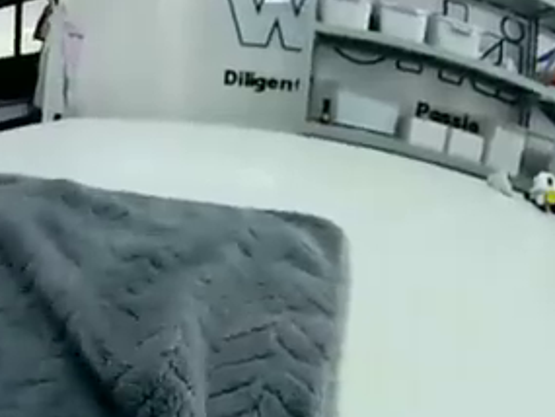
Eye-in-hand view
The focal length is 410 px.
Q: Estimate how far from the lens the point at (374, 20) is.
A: 223.8 centimetres.
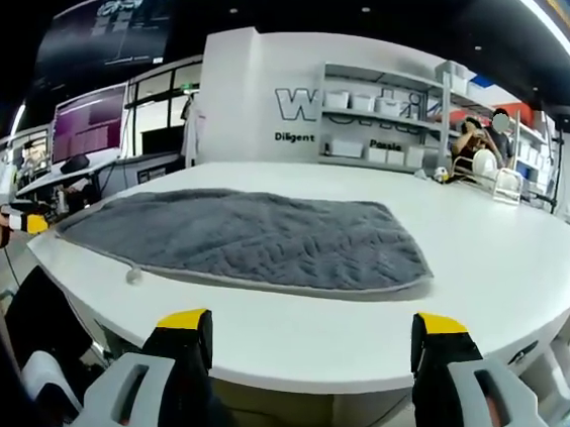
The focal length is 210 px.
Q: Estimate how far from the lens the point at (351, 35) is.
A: 218.2 centimetres.
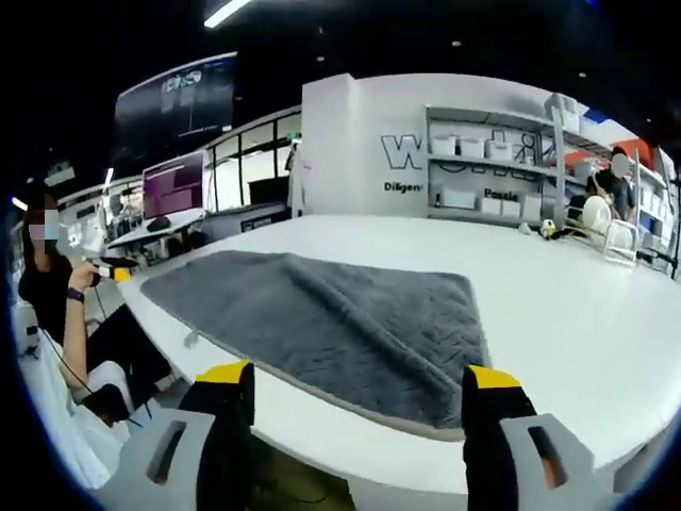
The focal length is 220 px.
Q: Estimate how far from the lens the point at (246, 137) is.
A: 387.4 centimetres.
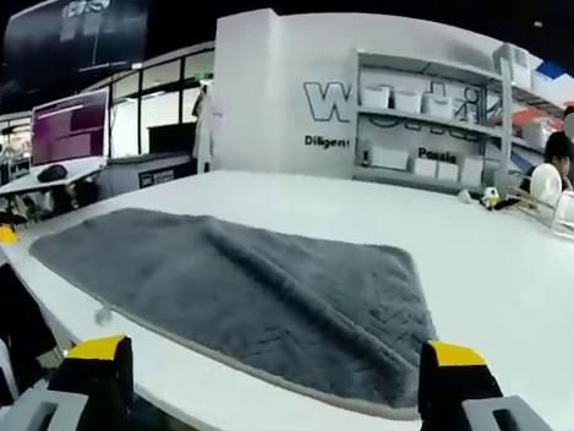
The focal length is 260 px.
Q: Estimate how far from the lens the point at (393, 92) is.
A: 215.9 centimetres.
